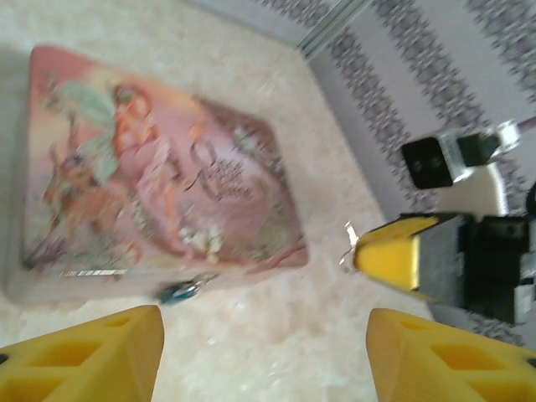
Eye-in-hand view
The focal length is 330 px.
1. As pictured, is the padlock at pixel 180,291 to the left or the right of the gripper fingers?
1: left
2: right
1: left
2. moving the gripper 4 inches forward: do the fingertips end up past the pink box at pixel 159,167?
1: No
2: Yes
1: No
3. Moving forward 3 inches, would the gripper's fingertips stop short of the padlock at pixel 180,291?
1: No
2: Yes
2: Yes
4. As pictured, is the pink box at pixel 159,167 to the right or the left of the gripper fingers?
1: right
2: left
2: left
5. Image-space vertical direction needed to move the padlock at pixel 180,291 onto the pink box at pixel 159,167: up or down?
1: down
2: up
2: up
